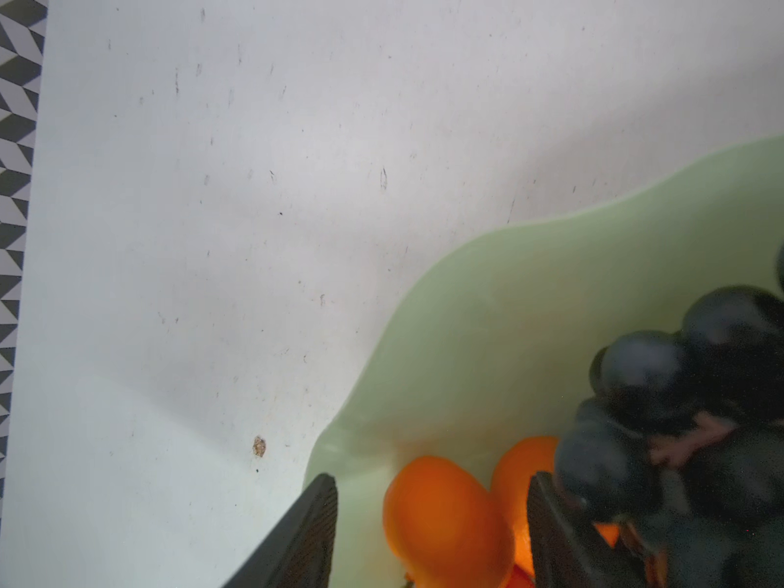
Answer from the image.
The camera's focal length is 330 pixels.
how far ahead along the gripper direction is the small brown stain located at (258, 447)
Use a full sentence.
The fingertips would draw level with the small brown stain located at (258, 447) after a forward move of 0.071 m.
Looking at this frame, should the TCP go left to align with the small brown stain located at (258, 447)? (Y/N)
Y.
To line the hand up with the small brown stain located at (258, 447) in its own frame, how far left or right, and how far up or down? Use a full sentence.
The gripper should go 0.087 m to the left and 0.068 m down.
